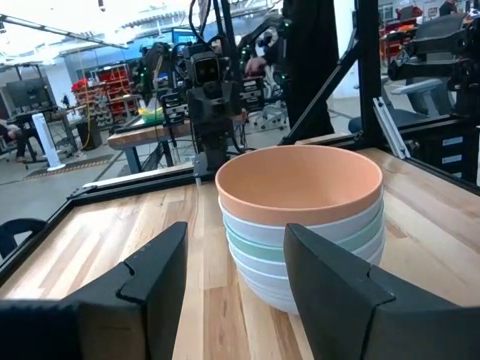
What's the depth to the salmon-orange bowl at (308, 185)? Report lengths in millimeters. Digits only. 363
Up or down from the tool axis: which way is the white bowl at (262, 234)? down
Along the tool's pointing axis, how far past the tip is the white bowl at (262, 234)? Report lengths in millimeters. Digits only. 138
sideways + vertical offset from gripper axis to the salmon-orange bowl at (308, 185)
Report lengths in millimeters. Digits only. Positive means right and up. (97, -71)
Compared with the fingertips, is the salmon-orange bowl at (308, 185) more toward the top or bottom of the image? top
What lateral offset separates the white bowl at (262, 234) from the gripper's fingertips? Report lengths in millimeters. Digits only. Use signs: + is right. 30
